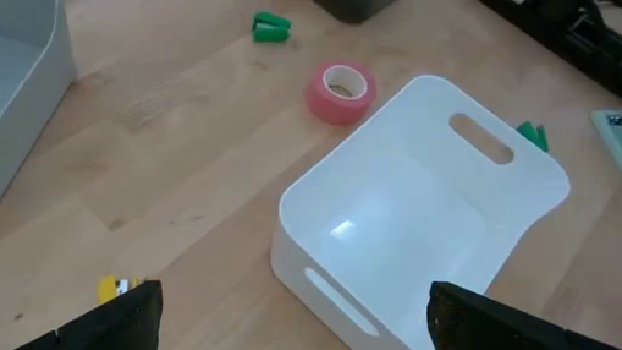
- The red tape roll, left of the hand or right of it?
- Right
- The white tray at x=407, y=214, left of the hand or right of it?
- Right
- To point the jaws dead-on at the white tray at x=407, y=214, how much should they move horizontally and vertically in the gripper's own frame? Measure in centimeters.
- Right by 12.2 centimeters, down by 5.4 centimeters
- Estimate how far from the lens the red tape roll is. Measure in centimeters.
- Roughly 38.2 centimeters
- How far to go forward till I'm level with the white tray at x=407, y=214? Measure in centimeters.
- Roughly 23.0 centimeters
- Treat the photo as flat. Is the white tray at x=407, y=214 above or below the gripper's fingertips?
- Above
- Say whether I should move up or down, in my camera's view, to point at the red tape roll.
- Up
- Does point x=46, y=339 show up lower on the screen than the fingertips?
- Yes
